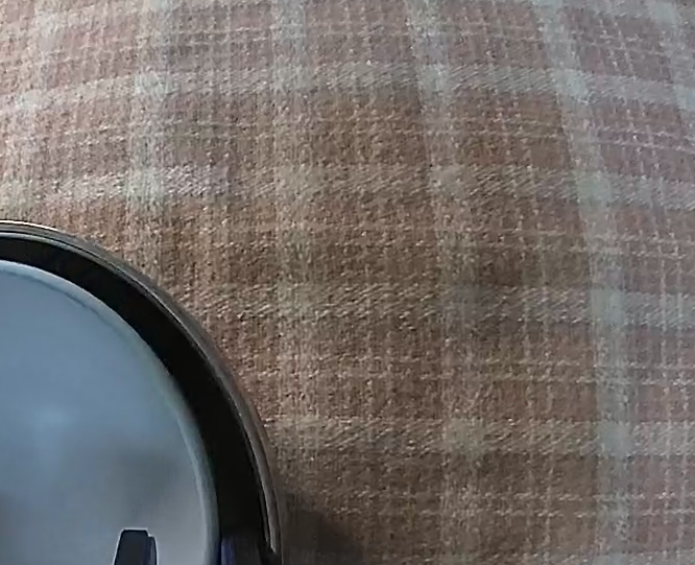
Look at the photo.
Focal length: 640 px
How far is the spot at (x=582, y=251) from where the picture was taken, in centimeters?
19.7 centimeters
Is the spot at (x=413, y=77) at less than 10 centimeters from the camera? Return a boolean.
false
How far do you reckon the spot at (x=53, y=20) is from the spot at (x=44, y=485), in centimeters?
19.1 centimeters
